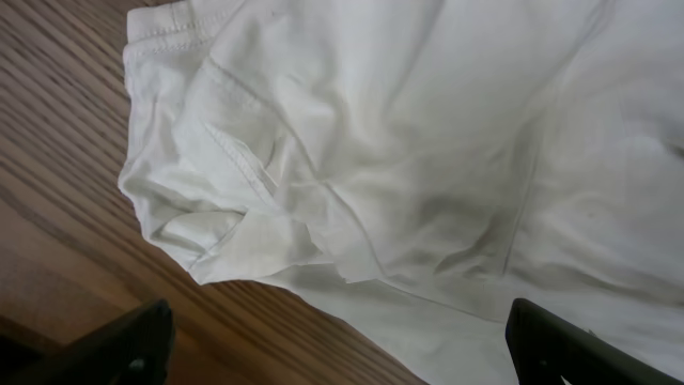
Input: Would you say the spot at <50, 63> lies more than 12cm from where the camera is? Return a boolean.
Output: true
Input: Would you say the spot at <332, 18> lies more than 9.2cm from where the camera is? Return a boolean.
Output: true
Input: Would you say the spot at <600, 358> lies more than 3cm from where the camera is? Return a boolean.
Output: true
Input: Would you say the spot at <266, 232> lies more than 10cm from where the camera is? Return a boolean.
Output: true
